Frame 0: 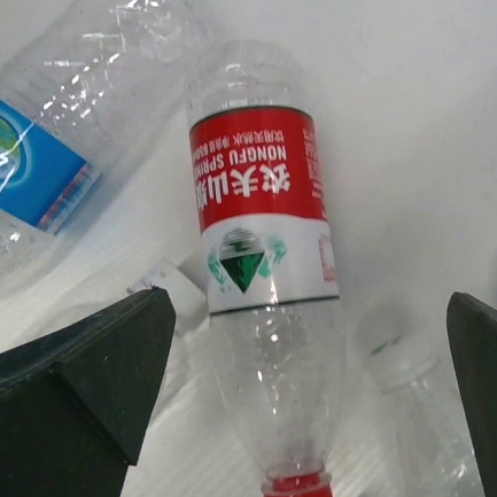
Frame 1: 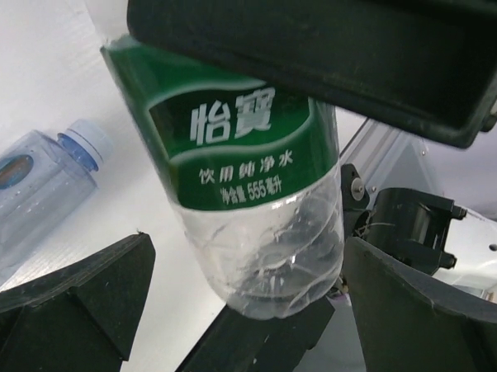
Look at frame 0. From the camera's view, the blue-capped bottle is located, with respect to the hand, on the left.
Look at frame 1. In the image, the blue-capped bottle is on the left.
